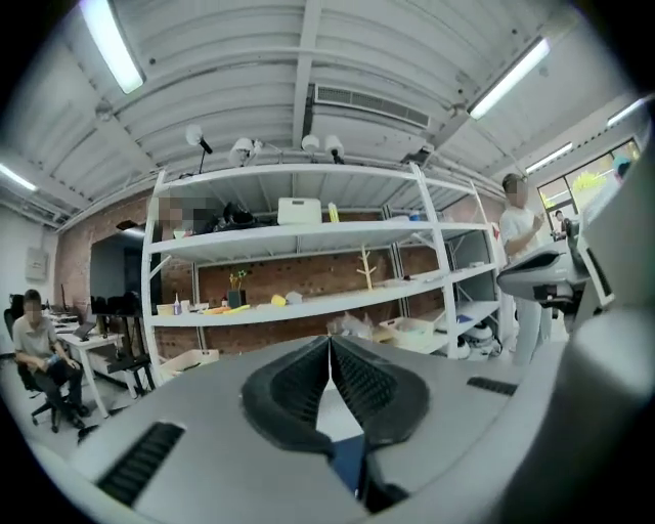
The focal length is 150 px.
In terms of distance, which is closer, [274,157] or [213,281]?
[213,281]

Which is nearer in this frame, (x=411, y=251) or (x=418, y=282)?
(x=418, y=282)

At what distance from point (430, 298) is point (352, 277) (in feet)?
3.52

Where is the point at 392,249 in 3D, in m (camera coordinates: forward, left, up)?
(1.556, -0.674, 0.128)

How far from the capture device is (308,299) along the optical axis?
1.09 metres

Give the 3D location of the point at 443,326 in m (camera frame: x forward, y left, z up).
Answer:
(1.049, -0.952, -0.544)

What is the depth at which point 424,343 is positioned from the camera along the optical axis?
0.83 meters

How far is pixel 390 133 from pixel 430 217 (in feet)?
3.53

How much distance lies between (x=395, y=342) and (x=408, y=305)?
2.635 ft

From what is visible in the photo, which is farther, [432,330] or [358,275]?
[358,275]

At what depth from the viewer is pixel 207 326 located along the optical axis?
113.4 cm

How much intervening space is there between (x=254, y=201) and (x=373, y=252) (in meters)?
1.23

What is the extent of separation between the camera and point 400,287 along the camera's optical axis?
922mm

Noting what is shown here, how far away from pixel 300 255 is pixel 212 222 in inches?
29.68

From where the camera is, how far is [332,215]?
107.0 cm

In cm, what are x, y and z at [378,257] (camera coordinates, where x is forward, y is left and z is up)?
(159.1, -52.6, 4.2)

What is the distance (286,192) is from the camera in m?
1.12

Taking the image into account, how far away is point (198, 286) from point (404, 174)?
6.413ft

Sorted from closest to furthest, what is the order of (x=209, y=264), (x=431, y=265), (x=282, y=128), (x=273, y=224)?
(x=273, y=224)
(x=209, y=264)
(x=282, y=128)
(x=431, y=265)

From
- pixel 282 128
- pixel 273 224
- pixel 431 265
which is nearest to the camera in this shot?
pixel 273 224

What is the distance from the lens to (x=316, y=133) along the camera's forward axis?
4.134 feet

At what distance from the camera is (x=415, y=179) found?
1.05 m

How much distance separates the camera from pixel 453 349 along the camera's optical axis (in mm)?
862
